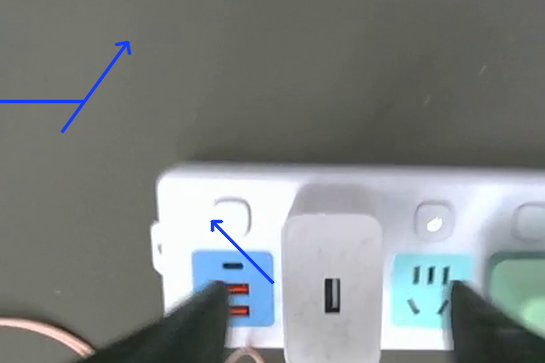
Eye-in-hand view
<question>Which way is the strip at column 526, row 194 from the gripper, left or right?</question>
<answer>right</answer>
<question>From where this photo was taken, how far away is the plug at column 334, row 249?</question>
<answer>6.4 inches</answer>
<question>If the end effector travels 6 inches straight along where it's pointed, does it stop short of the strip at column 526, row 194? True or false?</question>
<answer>false</answer>
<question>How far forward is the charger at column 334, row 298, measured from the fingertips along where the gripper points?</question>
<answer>0.3 inches</answer>
